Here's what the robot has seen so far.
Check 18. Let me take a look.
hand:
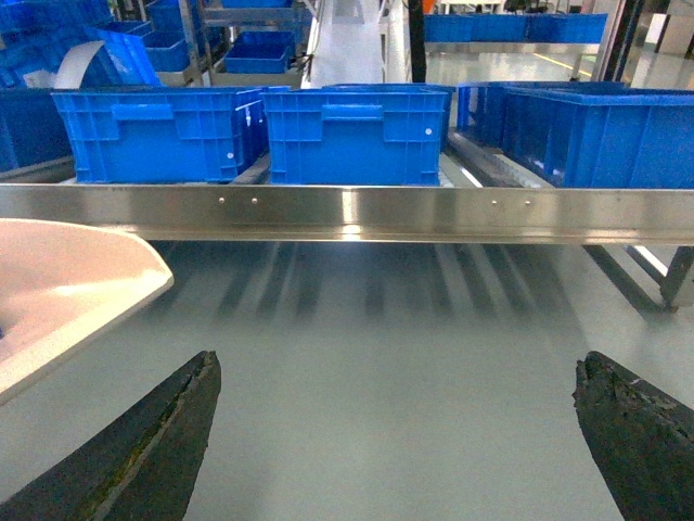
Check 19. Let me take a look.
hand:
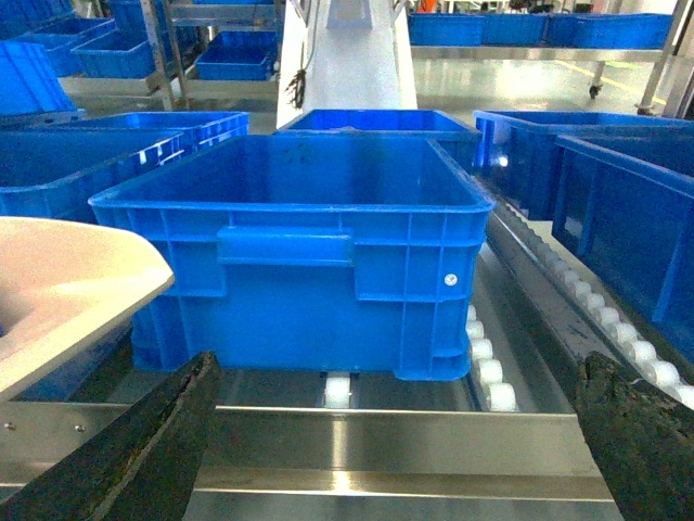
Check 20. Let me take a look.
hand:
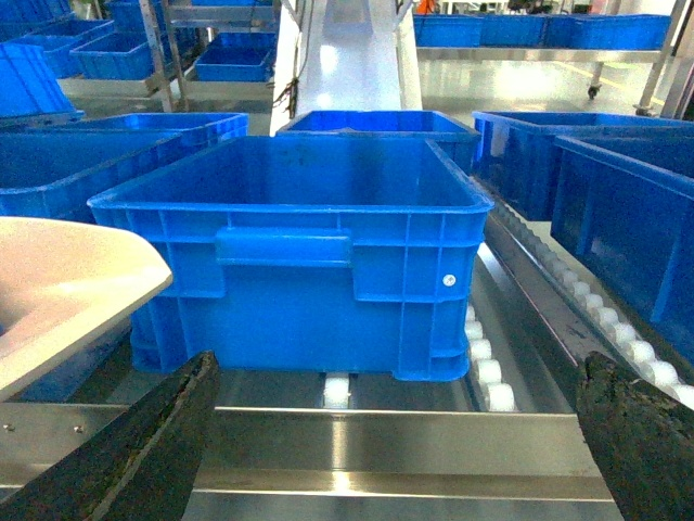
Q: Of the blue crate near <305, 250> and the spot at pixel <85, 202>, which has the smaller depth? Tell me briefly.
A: Going with the blue crate near <305, 250>.
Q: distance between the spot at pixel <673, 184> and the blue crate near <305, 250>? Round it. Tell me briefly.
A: Somewhere around 38 centimeters.
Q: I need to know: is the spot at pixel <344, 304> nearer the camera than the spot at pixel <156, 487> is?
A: No
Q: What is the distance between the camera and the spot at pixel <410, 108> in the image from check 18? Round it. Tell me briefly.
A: I'd say 74 centimeters.
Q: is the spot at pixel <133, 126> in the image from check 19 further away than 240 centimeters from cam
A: No
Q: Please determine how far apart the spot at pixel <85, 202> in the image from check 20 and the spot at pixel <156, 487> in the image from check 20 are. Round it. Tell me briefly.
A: Roughly 44 centimeters.
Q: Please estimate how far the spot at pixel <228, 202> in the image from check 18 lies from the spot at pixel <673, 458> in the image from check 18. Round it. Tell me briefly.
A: Roughly 74 centimeters.
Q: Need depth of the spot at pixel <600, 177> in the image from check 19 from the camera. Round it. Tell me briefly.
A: It's roughly 59 centimeters from the lens.
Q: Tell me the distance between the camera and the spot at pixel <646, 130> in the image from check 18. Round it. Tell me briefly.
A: Depth: 71 centimeters.
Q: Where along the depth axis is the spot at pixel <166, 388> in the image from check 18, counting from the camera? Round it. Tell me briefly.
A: About 8 centimeters.
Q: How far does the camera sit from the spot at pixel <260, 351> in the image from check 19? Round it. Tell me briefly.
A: Approximately 39 centimeters.
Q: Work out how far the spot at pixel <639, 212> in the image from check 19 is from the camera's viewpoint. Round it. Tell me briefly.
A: Its depth is about 50 centimeters.
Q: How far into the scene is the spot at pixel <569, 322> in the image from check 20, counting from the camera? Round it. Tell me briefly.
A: I'd estimate 47 centimeters.
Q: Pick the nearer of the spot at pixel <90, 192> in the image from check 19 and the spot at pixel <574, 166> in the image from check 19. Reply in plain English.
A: The spot at pixel <90, 192> in the image from check 19, it seems.
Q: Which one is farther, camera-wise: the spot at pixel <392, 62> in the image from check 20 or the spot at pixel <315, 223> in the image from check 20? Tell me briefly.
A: The spot at pixel <392, 62> in the image from check 20.
